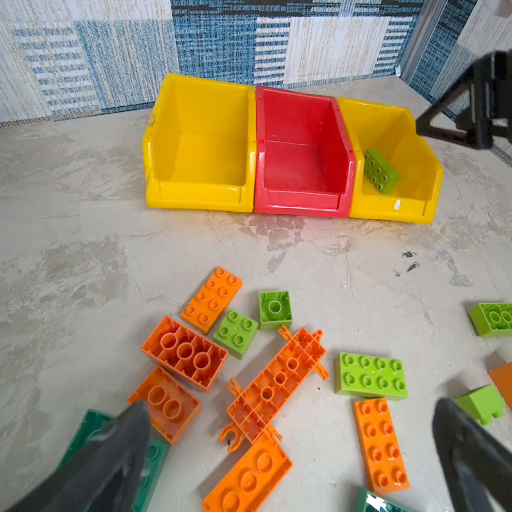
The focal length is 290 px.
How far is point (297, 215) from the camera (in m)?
0.388
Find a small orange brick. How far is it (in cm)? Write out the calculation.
Location: (174, 408)
Opposite edges: (141, 384), (188, 426)
Size in pixels = sqrt((188 - 141)^2 + (426 - 384)^2) = 63 px
Actual size: about 5.1 cm
Distance from the camera = focal length * actual size / size in pixels = 290 * 5.1 / 63 = 23.5 cm
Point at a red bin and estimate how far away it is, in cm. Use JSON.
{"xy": [305, 167], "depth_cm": 44.4}
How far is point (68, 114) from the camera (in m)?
0.440
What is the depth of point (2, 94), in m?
0.387
